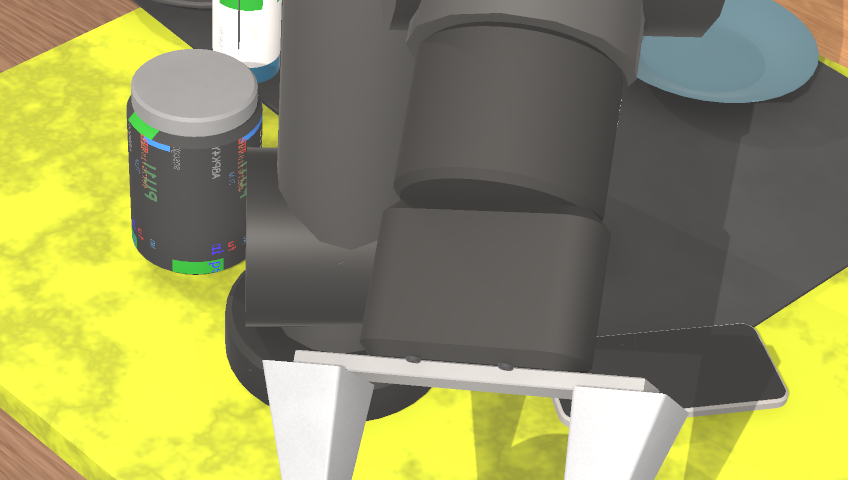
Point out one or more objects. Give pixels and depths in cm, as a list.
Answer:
- plate (734,56): 136.3 cm

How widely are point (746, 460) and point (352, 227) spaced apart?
0.954ft

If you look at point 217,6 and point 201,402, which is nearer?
point 201,402

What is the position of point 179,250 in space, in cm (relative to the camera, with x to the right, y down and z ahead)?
(-16.1, 0.7, 109.8)

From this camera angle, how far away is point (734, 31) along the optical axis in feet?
4.568

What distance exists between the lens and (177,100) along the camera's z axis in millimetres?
1047

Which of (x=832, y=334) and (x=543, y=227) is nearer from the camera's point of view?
(x=543, y=227)

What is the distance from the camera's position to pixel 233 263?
3.670 ft

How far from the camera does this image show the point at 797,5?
1708 millimetres

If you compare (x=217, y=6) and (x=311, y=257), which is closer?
(x=311, y=257)

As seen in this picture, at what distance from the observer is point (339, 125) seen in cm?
89.7

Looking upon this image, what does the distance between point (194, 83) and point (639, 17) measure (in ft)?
1.720

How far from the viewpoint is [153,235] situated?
1.098 meters

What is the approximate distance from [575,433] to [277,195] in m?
0.461

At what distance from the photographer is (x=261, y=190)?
0.966 meters

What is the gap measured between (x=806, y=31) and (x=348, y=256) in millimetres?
568

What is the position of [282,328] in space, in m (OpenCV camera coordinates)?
(-0.088, 0.055, 1.035)

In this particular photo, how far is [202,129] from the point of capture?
1039mm
